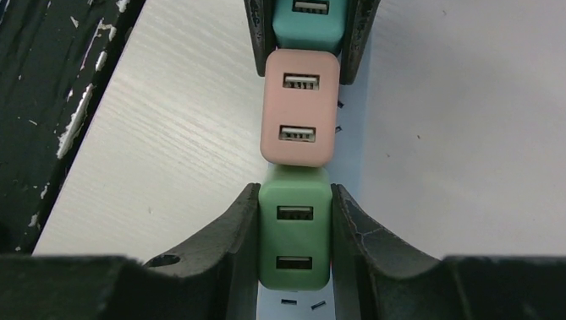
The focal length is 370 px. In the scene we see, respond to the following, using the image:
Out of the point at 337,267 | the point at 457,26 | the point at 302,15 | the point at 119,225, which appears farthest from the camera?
the point at 119,225

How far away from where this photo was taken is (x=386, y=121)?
0.206 meters

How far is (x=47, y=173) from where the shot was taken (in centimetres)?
21.7

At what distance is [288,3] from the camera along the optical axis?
12.2cm

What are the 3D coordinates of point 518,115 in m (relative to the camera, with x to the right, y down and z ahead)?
(0.135, -0.026, 0.202)

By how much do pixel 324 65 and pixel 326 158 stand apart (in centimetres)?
3.2

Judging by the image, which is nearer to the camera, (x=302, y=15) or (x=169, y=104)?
(x=302, y=15)

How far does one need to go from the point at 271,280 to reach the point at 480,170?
5.78 inches

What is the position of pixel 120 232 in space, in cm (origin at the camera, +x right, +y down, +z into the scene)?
(-9.6, 4.3, 22.1)

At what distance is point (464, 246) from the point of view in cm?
21.4

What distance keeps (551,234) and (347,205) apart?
0.173m

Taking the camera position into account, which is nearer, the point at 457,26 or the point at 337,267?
the point at 337,267

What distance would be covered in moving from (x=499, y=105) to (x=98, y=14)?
231 millimetres

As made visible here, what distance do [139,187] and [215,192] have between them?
4.5 centimetres

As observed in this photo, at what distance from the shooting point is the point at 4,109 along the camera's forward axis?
21.2cm

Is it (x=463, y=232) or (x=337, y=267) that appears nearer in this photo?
(x=337, y=267)

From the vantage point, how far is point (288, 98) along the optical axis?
0.124 metres

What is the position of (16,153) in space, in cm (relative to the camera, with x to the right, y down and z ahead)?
(-15.3, -0.4, 21.5)

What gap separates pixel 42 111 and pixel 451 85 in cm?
23.2

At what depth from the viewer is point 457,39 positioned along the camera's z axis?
0.198 m

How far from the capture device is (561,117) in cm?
20.1

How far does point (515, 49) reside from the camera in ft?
0.647

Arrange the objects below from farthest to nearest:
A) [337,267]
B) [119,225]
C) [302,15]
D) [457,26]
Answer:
[119,225], [457,26], [302,15], [337,267]
